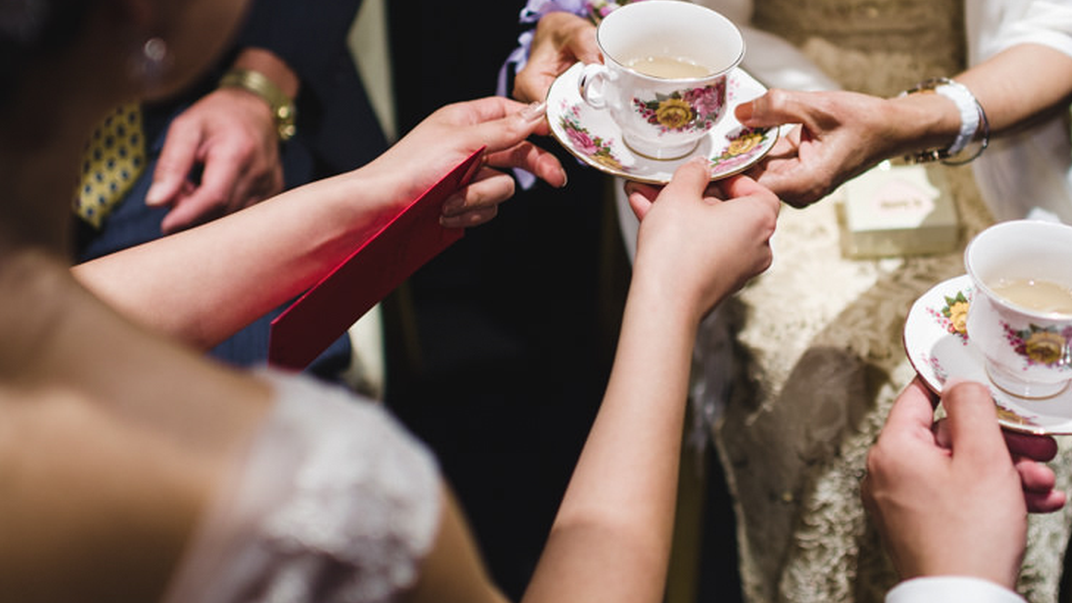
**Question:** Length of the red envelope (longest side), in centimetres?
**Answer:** 16.1 centimetres or so.

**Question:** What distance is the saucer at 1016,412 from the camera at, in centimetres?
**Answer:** Around 108.6 centimetres.

